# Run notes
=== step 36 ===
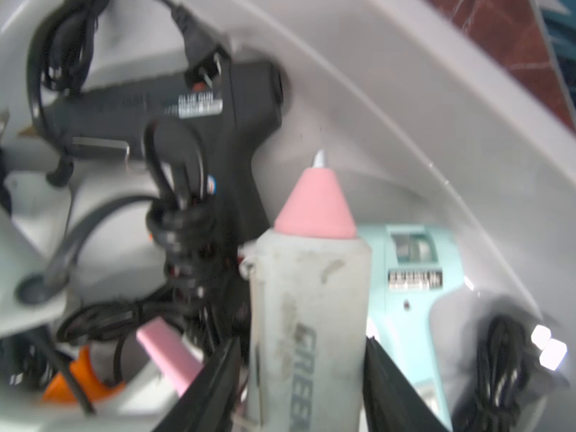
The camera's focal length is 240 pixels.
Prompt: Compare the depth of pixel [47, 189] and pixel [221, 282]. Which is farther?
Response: pixel [47, 189]

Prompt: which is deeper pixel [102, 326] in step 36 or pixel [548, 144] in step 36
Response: pixel [102, 326] in step 36

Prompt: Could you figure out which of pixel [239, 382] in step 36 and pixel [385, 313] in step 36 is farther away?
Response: pixel [385, 313] in step 36

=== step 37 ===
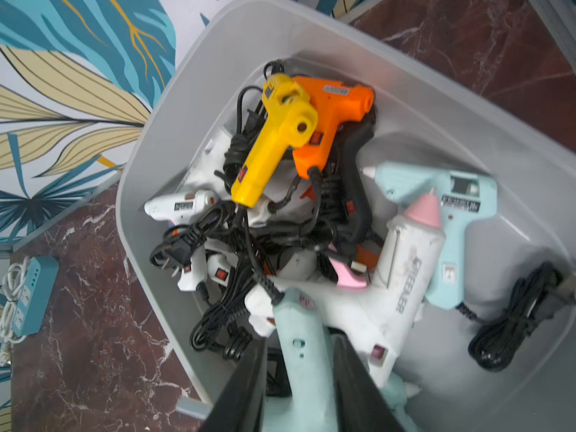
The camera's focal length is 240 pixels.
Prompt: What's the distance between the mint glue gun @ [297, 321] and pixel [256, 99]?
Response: 28.6 cm

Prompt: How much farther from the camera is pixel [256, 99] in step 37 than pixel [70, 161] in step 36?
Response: 18.6 cm

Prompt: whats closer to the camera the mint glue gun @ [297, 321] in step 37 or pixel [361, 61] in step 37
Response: the mint glue gun @ [297, 321] in step 37

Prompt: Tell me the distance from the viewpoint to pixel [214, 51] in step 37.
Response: 30.3 cm

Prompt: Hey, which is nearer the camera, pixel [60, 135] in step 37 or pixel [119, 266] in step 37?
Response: pixel [60, 135] in step 37

